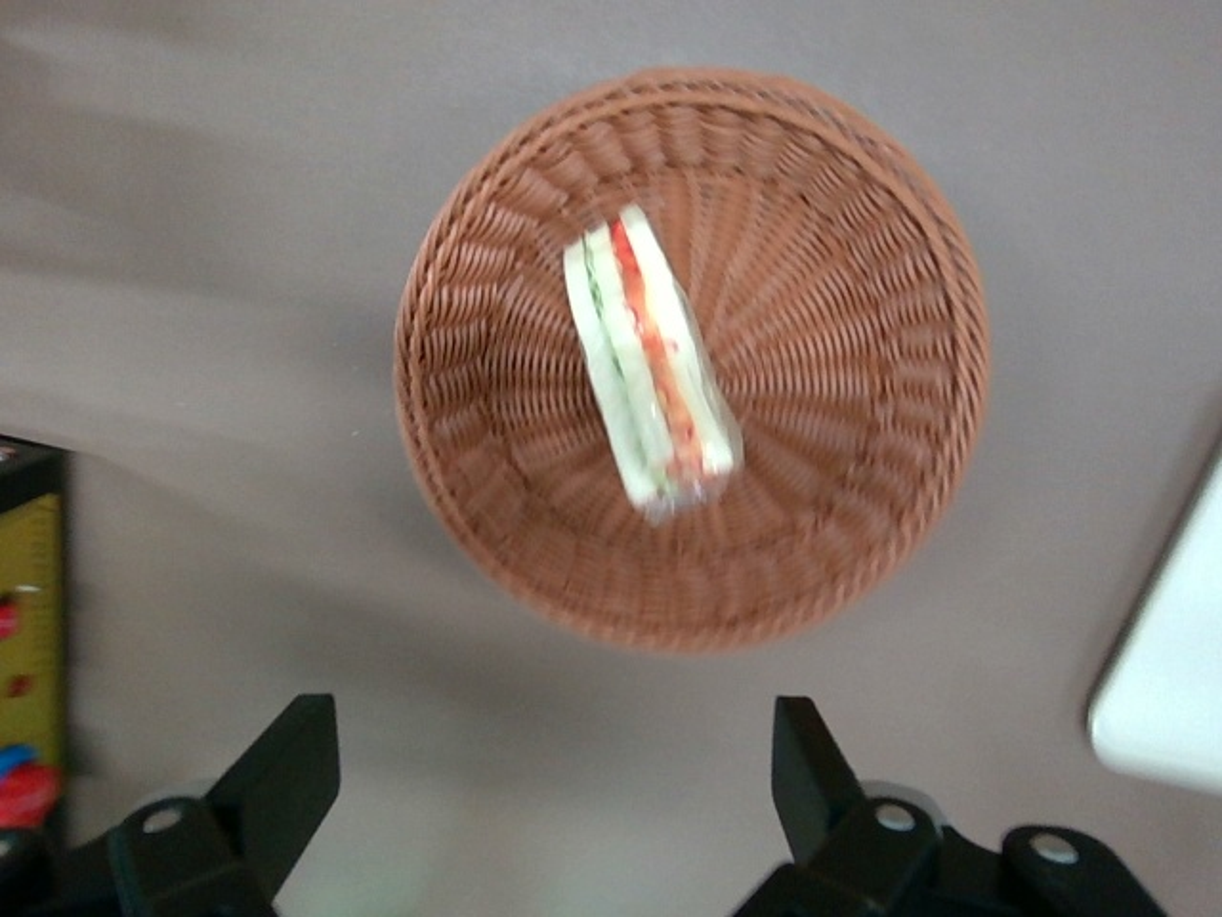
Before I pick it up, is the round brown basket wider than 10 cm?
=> Yes.
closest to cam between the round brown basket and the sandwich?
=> The sandwich.
